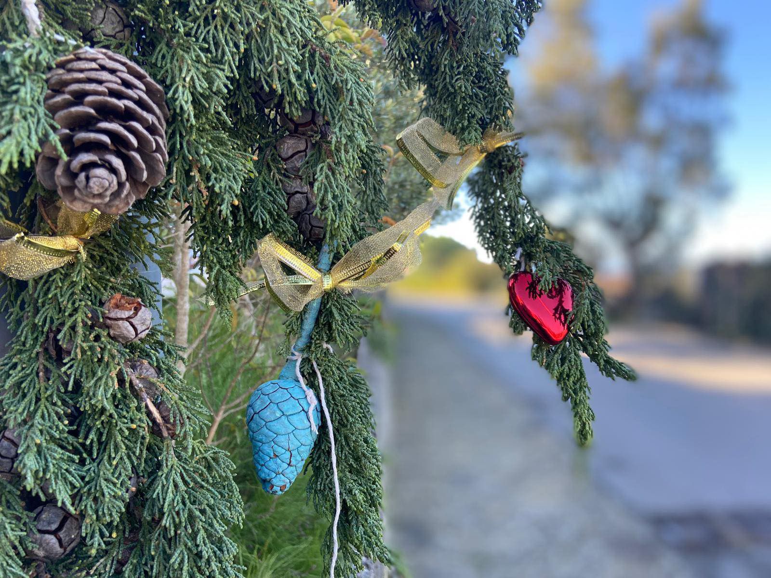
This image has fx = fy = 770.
How wide should I open the fingers to get around the small pine cone at <104, 131>, in centimeters?
=> 7.2
Hey, how wide's the blue painted pine cone at <280, 431>, in centimeters?
=> 3.6
Width across the shiny red ornament at <542, 306>, please. Measure in centimeters.
=> 4.6
Need depth of the shiny red ornament at <542, 306> from the camera. Measure in centimeters.
=> 44.0
Actual length of the blue painted pine cone at <280, 431>, please. Measure in centimeters.
=> 6.0
What's the range from the camera to the blue painted pine cone at <280, 431>, in centimeters?
=> 40.5
